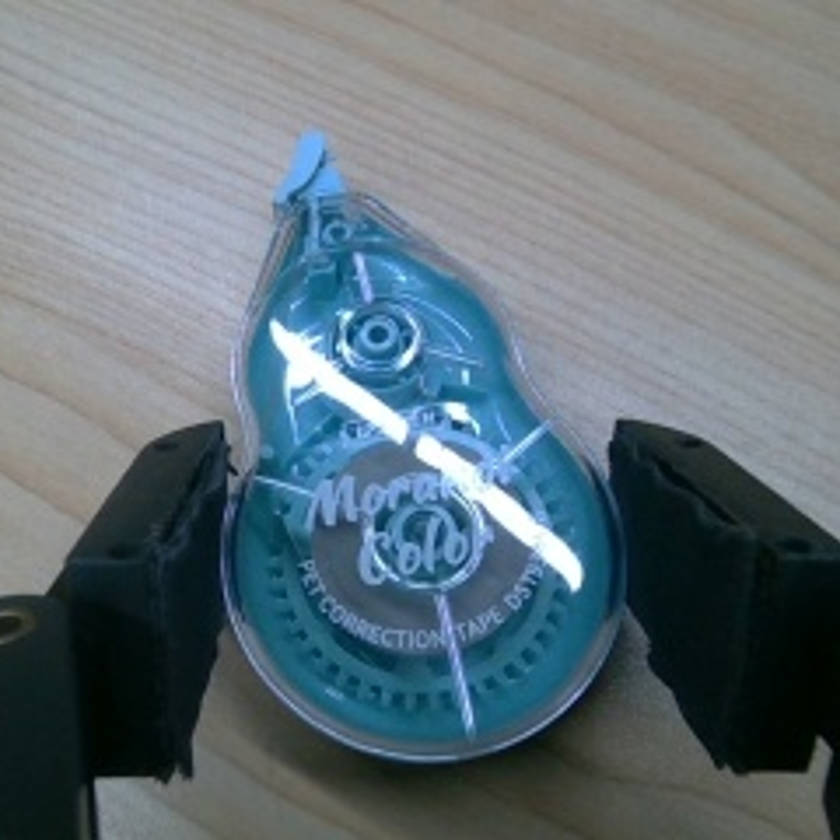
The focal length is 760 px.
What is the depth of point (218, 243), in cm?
13.3
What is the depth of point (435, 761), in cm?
7.8
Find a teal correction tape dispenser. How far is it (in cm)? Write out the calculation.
Location: (421, 544)
Edge pixels: (253, 299), (530, 732)
Apparent span = √((530 − 253)² + (732 − 299)²) = 514 px
Physical span ≈ 5.9 cm
Depth = focal length × physical span ÷ apparent span = 760 × 5.9 ÷ 514 = 8.7 cm
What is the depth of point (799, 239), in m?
0.132
